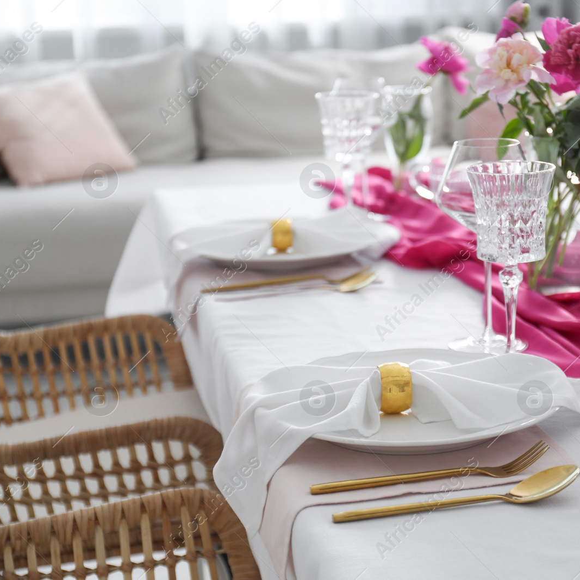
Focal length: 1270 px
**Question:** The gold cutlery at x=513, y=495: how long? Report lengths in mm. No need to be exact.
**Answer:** Around 201 millimeters, longest side.

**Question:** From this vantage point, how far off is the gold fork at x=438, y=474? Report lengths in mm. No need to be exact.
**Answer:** Depth: 1068 millimeters.

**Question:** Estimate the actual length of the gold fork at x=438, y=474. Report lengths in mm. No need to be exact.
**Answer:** About 204 millimeters, I think.

